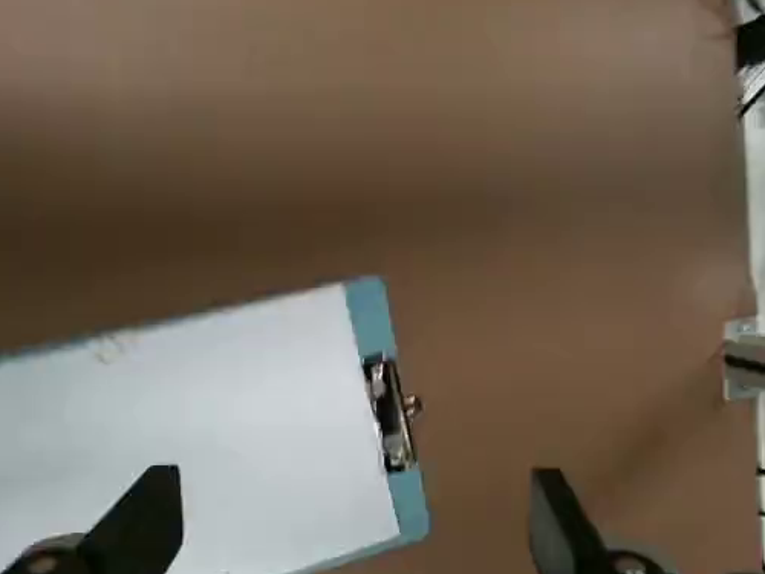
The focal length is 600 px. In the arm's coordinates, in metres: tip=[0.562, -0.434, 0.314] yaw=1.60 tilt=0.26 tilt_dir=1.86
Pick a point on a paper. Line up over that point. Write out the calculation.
Paper: at (244, 397)
Where the gripper would land: (286, 326)
Gap right in the image ≈ -0.034 m
Gap up in the image ≈ -0.053 m
Image right, in the arm's axes = (cos(yaw), sin(yaw)) = (cos(1.60), sin(1.60)) = (-0.029, 1.000)
Image up, in the arm's axes = (-sin(yaw), cos(yaw)) = (-1.000, -0.029)
Move = gap right × image right + gap up × image up = -0.034 × (-0.029, 1.000) + (-0.053) × (-1.000, -0.029) = (0.054, -0.032) m
Target = tip + move = (0.562, -0.434) + (0.054, -0.032) = (0.616, -0.466) m
Length of the move = √(0.054² + (-0.032)²) = 0.063 m
Lined up before moving (within 0.02 m)? 0.063 ≥ 0.02, so no
